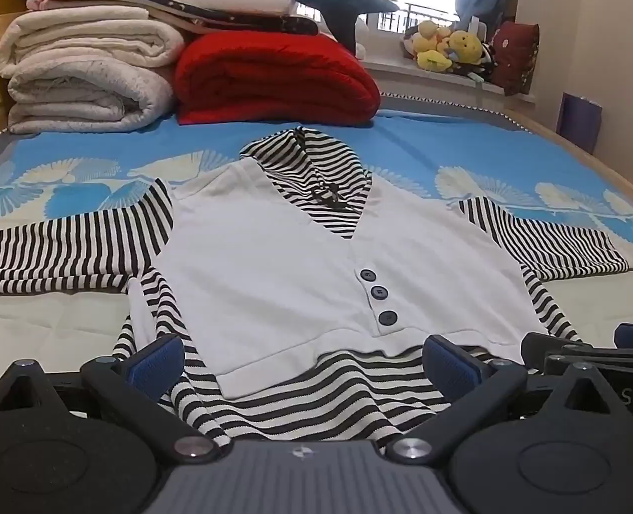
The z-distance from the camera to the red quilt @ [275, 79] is 89.6 cm.
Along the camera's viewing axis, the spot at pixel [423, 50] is 147.8 cm out.
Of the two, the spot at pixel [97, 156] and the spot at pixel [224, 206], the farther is the spot at pixel [97, 156].
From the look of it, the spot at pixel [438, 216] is 59.8 cm from the camera.
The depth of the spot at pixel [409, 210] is 61.0 cm.
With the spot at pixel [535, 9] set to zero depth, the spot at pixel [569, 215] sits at -60.2 cm.
